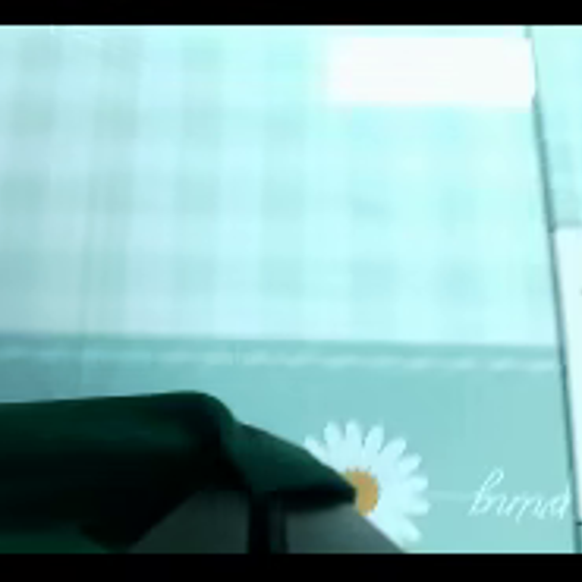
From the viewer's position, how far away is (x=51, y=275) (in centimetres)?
63.7

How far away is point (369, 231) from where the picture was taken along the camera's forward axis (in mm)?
677

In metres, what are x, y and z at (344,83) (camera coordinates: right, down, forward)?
(0.052, -0.204, 0.727)

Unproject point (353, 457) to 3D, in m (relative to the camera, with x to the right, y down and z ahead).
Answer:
(0.052, 0.138, 0.593)

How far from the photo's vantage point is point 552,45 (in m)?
0.76

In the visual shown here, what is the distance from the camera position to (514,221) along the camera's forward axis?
69.2 centimetres

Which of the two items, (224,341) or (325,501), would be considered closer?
(325,501)

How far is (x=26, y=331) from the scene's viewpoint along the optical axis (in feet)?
2.03

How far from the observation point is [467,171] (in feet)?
2.31

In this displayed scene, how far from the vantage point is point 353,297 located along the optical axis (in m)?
0.65

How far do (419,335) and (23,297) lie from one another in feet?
1.16

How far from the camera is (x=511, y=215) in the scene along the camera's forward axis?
69.4 centimetres

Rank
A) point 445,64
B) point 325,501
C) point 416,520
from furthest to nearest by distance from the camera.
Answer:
point 445,64 → point 416,520 → point 325,501

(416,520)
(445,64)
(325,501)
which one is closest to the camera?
(325,501)

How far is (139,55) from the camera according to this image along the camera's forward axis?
718mm

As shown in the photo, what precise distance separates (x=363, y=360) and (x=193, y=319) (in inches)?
6.04

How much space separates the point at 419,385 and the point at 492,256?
144mm

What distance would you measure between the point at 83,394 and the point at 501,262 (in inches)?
15.53

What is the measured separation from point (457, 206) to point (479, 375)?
0.16 meters

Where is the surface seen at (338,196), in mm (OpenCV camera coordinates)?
(44, -88, 687)

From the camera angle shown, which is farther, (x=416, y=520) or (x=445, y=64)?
(x=445, y=64)

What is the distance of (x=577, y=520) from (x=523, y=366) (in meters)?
0.14
